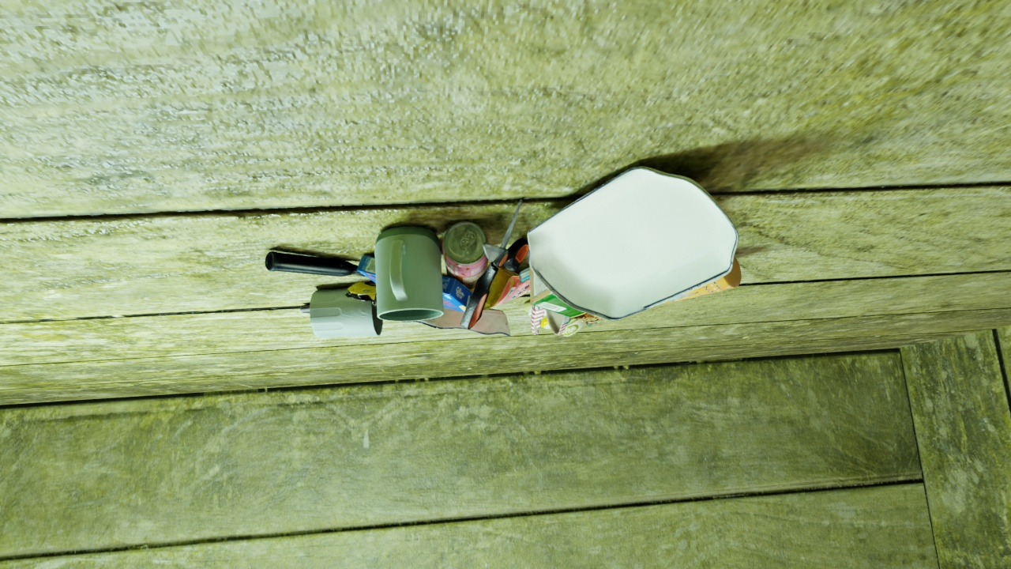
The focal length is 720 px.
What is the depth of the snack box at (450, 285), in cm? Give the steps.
Edge pixels: (359, 261), (468, 299)
True span ≈ 15.9 cm
Span in pixels = √((468 - 359)² + (299 - 261)²) = 115 px
Depth = focal length · true span / span in pixels = 720 · 15.9 / 115 = 99.5 cm
